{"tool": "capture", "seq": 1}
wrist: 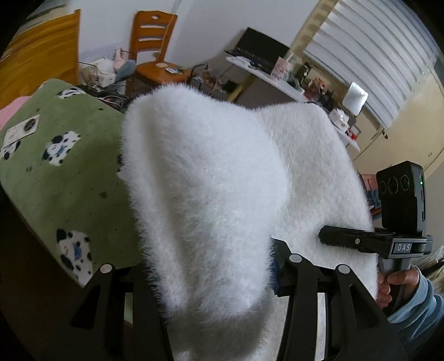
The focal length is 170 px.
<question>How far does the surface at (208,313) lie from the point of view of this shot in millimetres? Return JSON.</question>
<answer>{"answer_mm": 62}</answer>
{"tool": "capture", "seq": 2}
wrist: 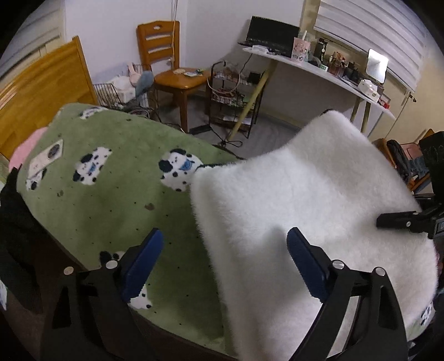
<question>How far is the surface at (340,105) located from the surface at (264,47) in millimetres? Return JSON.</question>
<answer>{"answer_mm": 766}</answer>
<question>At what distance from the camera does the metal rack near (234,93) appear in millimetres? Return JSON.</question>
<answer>{"answer_mm": 1143}</answer>
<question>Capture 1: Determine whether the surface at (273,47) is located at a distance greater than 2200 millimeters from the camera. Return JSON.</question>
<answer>{"answer": false}</answer>
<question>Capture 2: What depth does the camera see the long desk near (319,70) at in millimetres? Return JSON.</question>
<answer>{"answer_mm": 741}</answer>
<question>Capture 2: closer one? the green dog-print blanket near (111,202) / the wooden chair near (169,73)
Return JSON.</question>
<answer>{"answer": "green dog-print blanket"}</answer>
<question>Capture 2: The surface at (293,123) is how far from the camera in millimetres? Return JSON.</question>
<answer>{"answer_mm": 1389}</answer>
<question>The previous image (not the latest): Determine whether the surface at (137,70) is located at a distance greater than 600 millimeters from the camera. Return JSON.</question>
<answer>{"answer": true}</answer>
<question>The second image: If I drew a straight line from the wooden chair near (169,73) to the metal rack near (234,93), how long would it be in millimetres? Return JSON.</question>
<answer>{"answer_mm": 523}</answer>
